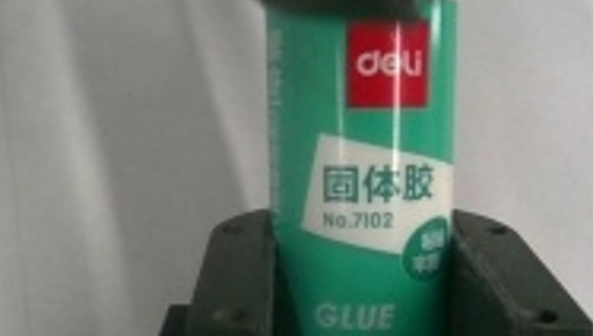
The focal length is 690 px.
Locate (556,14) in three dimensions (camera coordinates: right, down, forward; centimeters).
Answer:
(7.3, -4.3, 19.8)

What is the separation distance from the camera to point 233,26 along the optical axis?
6.33 inches

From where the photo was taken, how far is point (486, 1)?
0.626 ft

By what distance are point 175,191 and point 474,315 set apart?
0.075 m

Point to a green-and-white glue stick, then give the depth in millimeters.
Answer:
(359,169), 82 millimeters

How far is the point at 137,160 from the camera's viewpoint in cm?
13.9

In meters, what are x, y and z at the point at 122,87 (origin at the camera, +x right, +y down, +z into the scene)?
(-0.036, -0.017, 0.145)

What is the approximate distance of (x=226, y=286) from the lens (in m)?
0.078

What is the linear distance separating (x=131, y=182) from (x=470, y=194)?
78 millimetres

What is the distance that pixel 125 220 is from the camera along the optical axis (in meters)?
0.133

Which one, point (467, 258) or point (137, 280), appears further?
point (137, 280)

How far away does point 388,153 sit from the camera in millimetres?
82

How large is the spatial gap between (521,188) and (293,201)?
99 millimetres

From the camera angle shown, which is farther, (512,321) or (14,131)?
(14,131)

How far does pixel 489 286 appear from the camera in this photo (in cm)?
7.7

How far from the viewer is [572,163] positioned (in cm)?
17.6

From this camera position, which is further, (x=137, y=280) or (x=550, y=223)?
(x=550, y=223)
